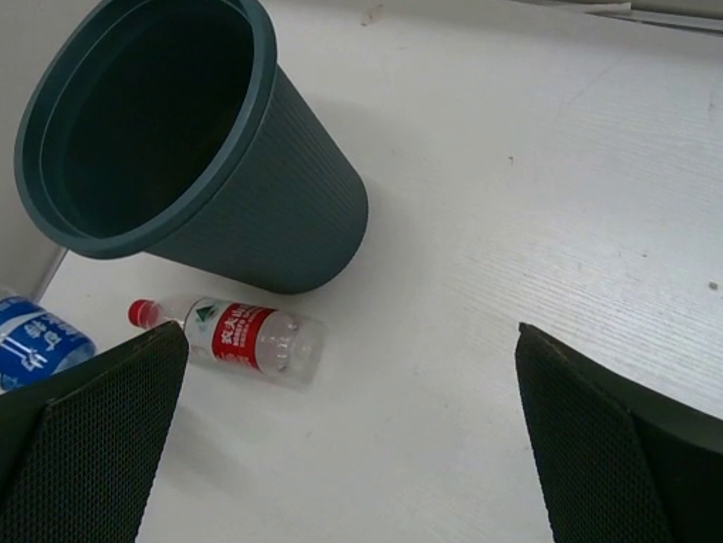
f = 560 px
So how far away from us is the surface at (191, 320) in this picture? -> ~57 centimetres.
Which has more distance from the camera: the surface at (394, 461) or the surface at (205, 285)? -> The surface at (205, 285).
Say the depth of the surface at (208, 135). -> ~57 centimetres.
